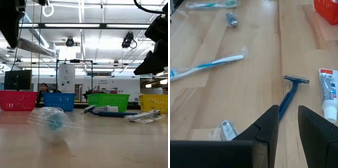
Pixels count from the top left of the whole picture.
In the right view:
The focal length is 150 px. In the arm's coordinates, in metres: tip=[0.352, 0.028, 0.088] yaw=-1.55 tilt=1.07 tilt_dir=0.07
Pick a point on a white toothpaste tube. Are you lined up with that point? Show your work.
White toothpaste tube: at (329, 93)
Going straight down, the gripper lands at: (292, 153)
Error right in the picture ≈ 0.058 m
Error up in the picture ≈ 0.073 m
Picture right, in the arm's axes = (cos(yaw), sin(yaw)) = (cos(-1.55), sin(-1.55)) = (0.021, -1.000)
Picture up, in the arm's axes = (-sin(yaw), cos(yaw)) = (1.000, 0.021)
Move = error right · picture right + error up · picture up = 0.058 · (0.021, -1.000) + 0.073 · (1.000, 0.021) = (0.074, -0.056) m
Goal = tip + move = (0.352, 0.028) + (0.074, -0.056) = (0.426, -0.028) m
Distance to move = √(0.074² + (-0.056)²) = 0.093 m
Lined up (within 0.02 m)? 0.093 ≥ 0.02, so no
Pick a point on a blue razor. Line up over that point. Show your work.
Blue razor: at (289, 95)
Going straight down, the gripper lands at: (292, 153)
Error right in the picture ≈ 0.000 m
Error up in the picture ≈ 0.085 m
Picture right, in the arm's axes = (cos(yaw), sin(yaw)) = (cos(-1.55), sin(-1.55)) = (0.021, -1.000)
Picture up, in the arm's axes = (-sin(yaw), cos(yaw)) = (1.000, 0.021)
Move = error right · picture right + error up · picture up = 0.000 · (0.021, -1.000) + 0.085 · (1.000, 0.021) = (0.085, 0.002) m
Goal = tip + move = (0.352, 0.028) + (0.085, 0.002) = (0.437, 0.030) m
Distance to move = √(0.085² + 0.002²) = 0.085 m
Lined up before moving (within 0.02 m)? 0.085 ≥ 0.02, so no
